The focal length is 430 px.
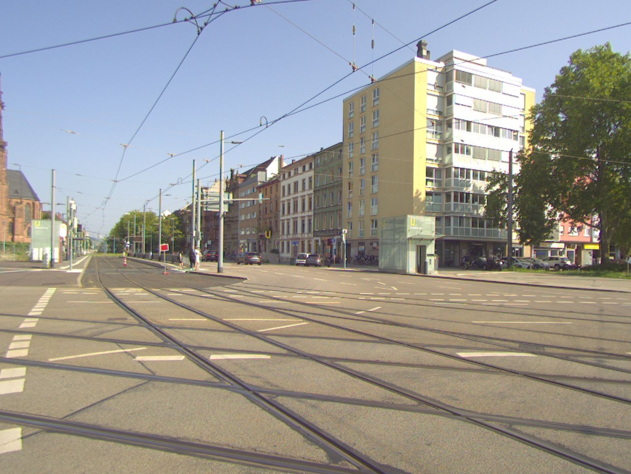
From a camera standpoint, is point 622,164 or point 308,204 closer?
point 622,164

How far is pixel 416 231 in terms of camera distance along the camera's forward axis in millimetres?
33322

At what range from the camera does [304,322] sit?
8.89 m

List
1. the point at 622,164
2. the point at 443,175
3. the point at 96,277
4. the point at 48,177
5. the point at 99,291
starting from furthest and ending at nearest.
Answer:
the point at 443,175 → the point at 622,164 → the point at 48,177 → the point at 96,277 → the point at 99,291

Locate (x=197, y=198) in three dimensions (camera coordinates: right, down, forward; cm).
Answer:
(-950, -295, 3475)

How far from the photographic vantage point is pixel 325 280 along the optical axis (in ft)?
68.0

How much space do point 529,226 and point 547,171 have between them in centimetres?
635

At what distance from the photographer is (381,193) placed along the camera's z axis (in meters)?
54.3

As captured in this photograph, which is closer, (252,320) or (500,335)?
(500,335)

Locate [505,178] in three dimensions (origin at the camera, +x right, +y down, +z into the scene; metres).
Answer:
(19.12, -5.66, 44.27)

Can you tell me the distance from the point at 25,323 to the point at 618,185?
47.0m

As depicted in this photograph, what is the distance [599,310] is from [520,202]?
32857 mm

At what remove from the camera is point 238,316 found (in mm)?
9285

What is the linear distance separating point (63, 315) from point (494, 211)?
41.1 metres

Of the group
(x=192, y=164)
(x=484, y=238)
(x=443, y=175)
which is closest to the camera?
(x=192, y=164)

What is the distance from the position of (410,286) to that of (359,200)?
136 feet

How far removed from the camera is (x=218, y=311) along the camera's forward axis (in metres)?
10.1

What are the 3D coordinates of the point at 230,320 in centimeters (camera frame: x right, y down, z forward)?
(-176, 167, 891)

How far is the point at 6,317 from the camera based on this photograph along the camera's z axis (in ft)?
28.5

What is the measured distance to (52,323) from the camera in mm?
8200

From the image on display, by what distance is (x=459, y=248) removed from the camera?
173ft

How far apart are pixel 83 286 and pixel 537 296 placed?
631 inches
